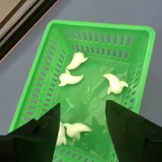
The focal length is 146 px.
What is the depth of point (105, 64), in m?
0.194
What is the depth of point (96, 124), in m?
0.178
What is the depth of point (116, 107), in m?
0.090
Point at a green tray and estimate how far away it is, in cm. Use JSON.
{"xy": [92, 85], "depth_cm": 19.2}
